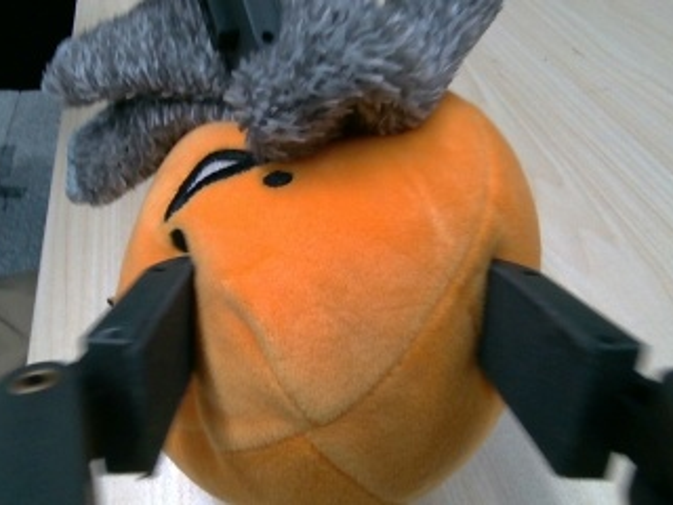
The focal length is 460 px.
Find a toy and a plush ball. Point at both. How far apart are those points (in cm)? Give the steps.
Toy: pixel (339, 194), depth ≈ 9.9 cm
Plush ball: pixel (343, 243), depth ≈ 9.6 cm
Difference in the image plane ≈ 1.0 cm
Depth difference = 9.9 - 9.6 = 0.3 cm
Total distance = √(difference in the image plane² + depth difference²) = √(1.0² + 0.3²) = 1.0 cm
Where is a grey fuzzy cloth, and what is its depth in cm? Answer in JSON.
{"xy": [352, 74], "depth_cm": 9.5}
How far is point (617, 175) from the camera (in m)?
0.234
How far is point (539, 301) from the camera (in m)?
0.073
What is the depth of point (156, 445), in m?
0.071
